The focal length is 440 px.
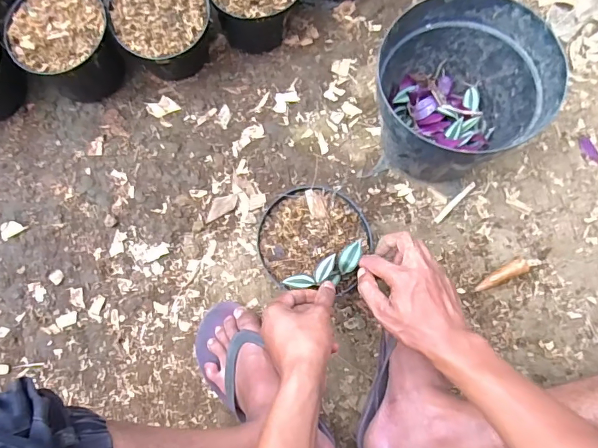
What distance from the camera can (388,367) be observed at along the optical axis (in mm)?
578

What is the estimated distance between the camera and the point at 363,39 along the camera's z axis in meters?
0.760

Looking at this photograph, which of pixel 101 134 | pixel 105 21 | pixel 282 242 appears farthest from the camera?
pixel 101 134

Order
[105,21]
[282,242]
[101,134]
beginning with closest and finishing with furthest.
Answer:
1. [282,242]
2. [105,21]
3. [101,134]

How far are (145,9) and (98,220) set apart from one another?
316mm

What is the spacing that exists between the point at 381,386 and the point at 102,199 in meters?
0.502

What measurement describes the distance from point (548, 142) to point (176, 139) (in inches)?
22.65

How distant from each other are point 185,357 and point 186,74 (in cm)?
45.6

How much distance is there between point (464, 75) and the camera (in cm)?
69.1

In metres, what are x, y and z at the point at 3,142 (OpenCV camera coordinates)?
(-0.480, -0.132, 0.682)

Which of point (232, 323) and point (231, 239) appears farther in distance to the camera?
point (231, 239)

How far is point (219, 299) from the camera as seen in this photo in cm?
64.5

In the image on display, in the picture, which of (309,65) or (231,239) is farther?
(309,65)

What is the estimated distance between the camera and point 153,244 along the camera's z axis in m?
0.658

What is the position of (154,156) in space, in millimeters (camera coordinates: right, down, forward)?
(-231, -105, 689)

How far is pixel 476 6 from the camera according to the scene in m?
0.613

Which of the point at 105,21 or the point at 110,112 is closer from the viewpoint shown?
the point at 105,21

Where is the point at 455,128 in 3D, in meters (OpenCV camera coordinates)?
(0.217, -0.131, 0.653)

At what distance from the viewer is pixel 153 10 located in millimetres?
642

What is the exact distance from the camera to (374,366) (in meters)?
0.634

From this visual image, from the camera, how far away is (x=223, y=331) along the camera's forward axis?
60.1 cm

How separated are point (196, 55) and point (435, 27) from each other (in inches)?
14.40

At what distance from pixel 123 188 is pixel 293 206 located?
285 millimetres
